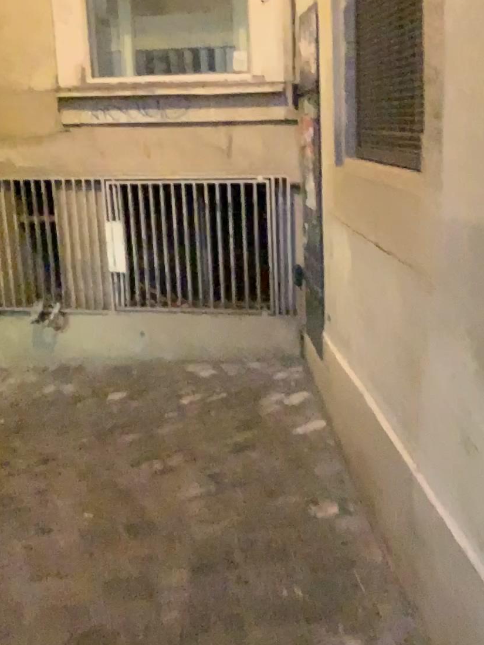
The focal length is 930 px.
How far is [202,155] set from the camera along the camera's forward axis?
4064 millimetres

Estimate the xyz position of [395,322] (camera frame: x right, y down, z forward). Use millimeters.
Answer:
(354, -1, 2132)

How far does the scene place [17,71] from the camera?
168 inches

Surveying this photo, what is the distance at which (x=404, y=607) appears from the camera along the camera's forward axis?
6.84 feet

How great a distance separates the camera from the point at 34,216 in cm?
442

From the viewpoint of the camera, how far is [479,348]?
153 cm

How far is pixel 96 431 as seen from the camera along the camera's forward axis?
341 cm

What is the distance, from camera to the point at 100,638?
81.6 inches

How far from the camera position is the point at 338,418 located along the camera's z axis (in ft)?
9.28

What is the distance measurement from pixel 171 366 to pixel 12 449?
3.27ft

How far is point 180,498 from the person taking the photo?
2785 mm

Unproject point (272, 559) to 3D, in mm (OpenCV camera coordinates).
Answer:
(78, 606, 2362)

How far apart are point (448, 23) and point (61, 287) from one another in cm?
314

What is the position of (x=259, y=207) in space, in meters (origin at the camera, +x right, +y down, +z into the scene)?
(0.08, -0.50, 4.08)

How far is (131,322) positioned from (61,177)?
731mm

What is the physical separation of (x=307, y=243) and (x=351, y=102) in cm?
91
